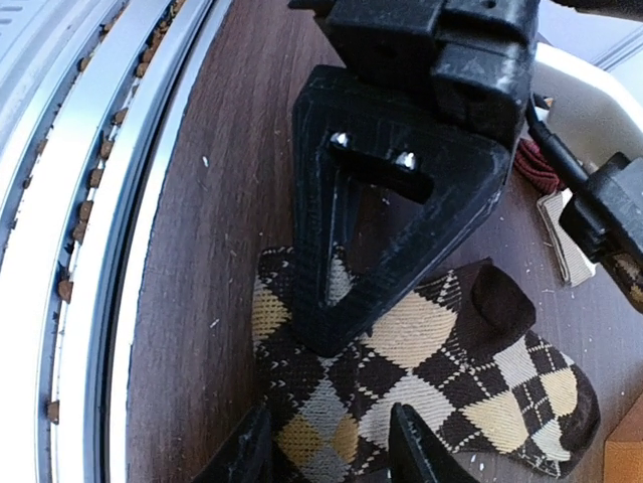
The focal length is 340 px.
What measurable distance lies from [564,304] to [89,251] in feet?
0.94

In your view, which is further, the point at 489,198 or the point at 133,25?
the point at 133,25

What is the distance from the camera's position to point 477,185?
0.253 ft

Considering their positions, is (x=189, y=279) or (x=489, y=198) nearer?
(x=489, y=198)

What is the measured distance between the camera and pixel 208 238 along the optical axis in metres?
0.12

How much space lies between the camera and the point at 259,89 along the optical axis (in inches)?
5.99

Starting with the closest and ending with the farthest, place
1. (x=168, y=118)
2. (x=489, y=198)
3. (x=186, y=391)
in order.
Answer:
(x=489, y=198), (x=186, y=391), (x=168, y=118)

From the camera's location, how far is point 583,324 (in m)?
0.22

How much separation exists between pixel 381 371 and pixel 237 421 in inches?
2.22

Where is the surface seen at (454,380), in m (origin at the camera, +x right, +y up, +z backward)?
(0.057, -0.062, -0.134)

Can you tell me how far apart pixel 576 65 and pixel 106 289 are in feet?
0.53

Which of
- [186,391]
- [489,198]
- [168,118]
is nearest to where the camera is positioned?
[489,198]

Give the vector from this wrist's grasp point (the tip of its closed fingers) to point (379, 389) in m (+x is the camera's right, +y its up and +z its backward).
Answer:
(0.019, -0.003, -0.029)

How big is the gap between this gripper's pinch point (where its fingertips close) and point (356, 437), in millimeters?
11

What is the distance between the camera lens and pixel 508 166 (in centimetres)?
8.0

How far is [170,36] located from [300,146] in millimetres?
110

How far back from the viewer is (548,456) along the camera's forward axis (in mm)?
147

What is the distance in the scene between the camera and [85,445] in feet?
0.26

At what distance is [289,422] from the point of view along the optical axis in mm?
91

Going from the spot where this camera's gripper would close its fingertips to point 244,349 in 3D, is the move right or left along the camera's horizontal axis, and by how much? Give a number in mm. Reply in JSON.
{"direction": "left", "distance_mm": 30}

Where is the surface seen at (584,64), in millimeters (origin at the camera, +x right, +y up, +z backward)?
(69, 46, -64)

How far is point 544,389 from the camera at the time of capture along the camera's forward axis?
15.9cm

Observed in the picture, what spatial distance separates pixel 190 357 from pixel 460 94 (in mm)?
111

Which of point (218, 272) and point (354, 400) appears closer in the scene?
point (354, 400)

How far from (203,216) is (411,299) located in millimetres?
88

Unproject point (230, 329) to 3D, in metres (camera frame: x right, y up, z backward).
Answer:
(-0.034, -0.032, -0.114)

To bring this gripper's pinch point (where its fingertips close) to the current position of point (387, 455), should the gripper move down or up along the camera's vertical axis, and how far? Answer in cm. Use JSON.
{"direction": "down", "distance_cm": 2.8}
